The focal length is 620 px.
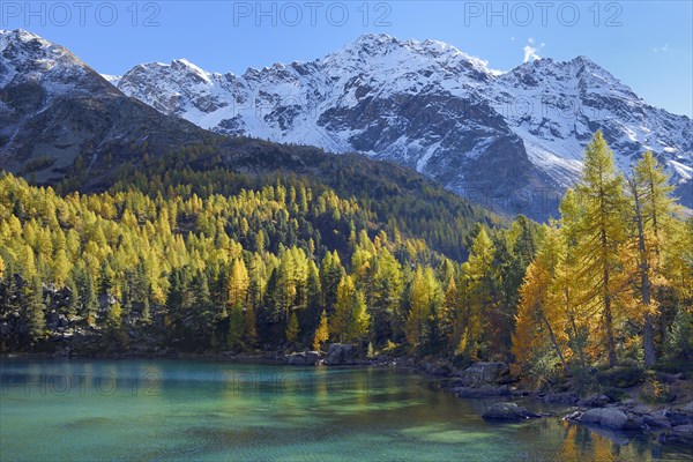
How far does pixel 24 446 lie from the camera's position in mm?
40469

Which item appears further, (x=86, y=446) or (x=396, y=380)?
(x=396, y=380)

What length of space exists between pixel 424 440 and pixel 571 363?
22.0 meters

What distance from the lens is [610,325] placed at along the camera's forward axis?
52.8 meters

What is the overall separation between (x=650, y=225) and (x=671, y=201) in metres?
3.01

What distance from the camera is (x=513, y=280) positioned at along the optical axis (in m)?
72.9

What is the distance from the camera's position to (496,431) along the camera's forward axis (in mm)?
45219

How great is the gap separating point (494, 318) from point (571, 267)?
61.1 ft

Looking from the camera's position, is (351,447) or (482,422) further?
(482,422)

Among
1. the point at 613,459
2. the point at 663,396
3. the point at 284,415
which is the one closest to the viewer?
the point at 613,459

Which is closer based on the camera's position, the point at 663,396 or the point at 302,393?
the point at 663,396

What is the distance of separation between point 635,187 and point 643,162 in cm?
242

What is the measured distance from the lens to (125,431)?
46.0 meters

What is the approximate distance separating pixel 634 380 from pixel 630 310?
18.3 feet

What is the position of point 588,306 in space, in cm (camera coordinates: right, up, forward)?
(2253, -705, 5803)

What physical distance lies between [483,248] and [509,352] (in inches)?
529

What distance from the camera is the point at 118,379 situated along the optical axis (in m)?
79.1

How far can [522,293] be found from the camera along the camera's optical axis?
6300cm

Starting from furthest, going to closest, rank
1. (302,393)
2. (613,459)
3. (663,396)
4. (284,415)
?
(302,393) > (284,415) > (663,396) > (613,459)

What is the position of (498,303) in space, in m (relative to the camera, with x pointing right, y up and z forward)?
(18.36, -8.72, 75.31)

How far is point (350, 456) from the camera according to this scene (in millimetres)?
39062

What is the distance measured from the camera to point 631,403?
47.2m

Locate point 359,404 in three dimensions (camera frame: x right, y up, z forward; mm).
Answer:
(1260, -16493, 59125)
